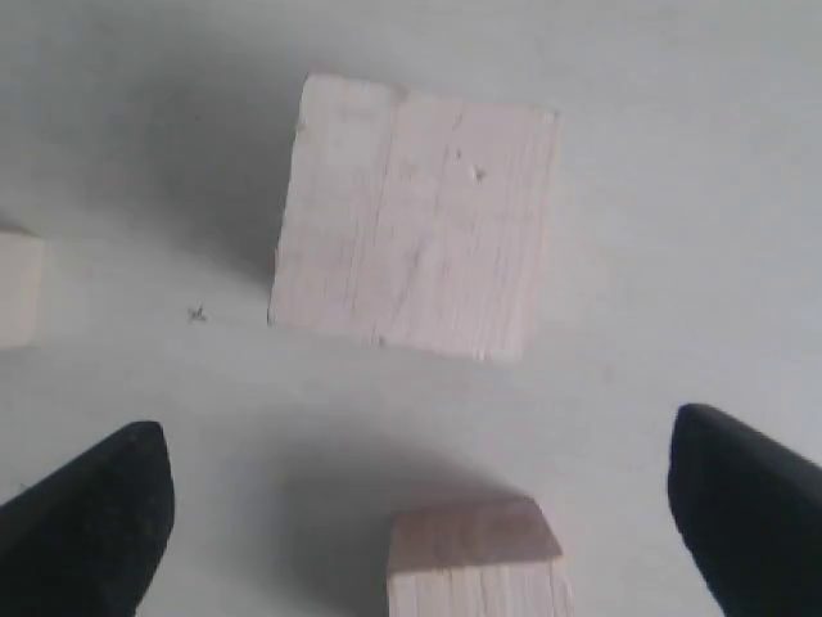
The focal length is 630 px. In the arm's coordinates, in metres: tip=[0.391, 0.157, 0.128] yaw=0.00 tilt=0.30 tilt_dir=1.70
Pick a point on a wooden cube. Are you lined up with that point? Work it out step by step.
Wooden cube: at (412, 238)
Spot straight below the gripper: (420, 344)
Offset right in the picture ~ -0.003 m
Offset up in the picture ~ 0.044 m
Picture right, in the arm's axes = (cos(yaw), sin(yaw)) = (cos(0.00), sin(0.00)) = (1.000, 0.000)
Picture up, in the arm's axes = (-sin(yaw), cos(yaw)) = (0.000, 1.000)
Move = offset right * picture right + offset up * picture up = -0.003 * (1.000, 0.000) + 0.044 * (0.000, 1.000) = (-0.003, 0.044) m
Target = tip + move = (0.391, 0.157) + (-0.003, 0.044) = (0.388, 0.201) m
Distance to move = sqrt((-0.003)**2 + 0.044**2) = 0.044 m
Lined up (within 0.02 m)? 0.044 >= 0.02, so no
